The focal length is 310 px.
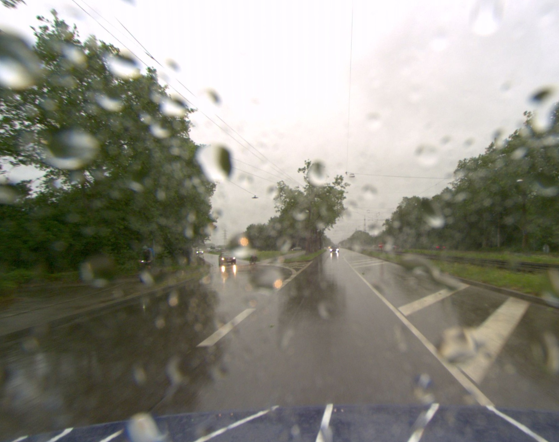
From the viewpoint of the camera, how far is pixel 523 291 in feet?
24.3

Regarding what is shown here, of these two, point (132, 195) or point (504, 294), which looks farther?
point (132, 195)

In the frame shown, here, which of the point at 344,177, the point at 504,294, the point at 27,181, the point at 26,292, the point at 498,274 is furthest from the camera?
the point at 344,177

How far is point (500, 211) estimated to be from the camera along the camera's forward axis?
49494mm

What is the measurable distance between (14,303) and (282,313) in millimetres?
9169

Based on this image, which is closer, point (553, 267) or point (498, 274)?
point (498, 274)

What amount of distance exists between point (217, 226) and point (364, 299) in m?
45.9

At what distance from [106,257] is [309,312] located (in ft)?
61.5

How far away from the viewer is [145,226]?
25.4 metres

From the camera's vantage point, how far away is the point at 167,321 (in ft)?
25.4

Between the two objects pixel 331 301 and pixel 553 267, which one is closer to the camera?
pixel 331 301

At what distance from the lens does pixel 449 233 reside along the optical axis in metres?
67.8

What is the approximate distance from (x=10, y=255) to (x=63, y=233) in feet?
8.02

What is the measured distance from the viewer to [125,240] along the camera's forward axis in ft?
88.2

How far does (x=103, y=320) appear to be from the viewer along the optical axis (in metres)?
8.49

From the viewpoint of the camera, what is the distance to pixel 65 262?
65.7ft

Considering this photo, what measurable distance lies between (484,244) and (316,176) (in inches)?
1518

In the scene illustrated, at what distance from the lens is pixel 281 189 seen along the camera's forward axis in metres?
42.5

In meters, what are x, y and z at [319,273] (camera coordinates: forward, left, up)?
(18.79, -2.58, -3.20)

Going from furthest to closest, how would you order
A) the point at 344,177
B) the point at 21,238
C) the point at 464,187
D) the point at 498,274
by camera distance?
the point at 464,187
the point at 344,177
the point at 21,238
the point at 498,274

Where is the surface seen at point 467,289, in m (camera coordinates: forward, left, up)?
(9.58, -6.43, -2.30)

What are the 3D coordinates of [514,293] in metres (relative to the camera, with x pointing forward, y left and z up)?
(7.63, -6.55, -2.00)

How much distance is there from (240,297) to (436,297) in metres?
6.34
